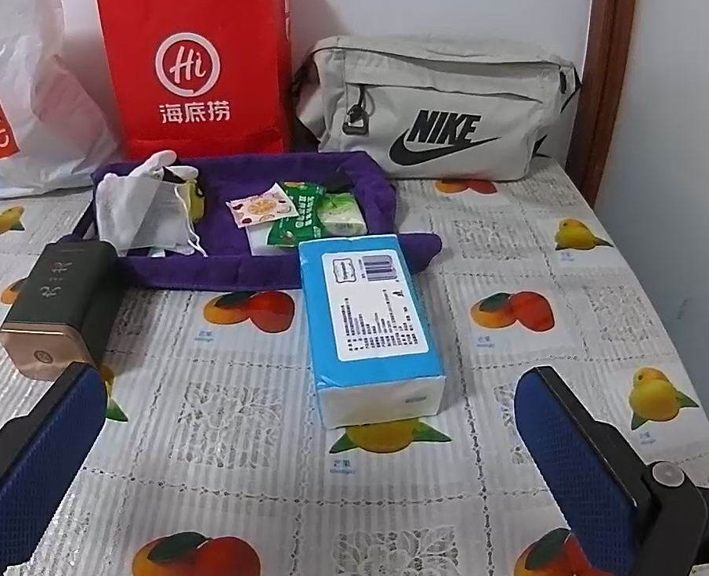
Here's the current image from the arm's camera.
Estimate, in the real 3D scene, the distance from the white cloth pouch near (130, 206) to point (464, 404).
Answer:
0.391 m
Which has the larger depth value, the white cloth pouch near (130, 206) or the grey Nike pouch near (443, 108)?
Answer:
the grey Nike pouch
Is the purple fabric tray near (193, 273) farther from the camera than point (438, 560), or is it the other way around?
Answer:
the purple fabric tray near (193, 273)
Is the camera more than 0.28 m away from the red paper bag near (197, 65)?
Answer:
yes
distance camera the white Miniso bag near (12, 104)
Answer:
0.450 m
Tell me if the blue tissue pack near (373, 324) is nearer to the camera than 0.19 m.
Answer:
no
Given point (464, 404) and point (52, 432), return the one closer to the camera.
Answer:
point (52, 432)
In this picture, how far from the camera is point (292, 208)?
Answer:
0.492 m
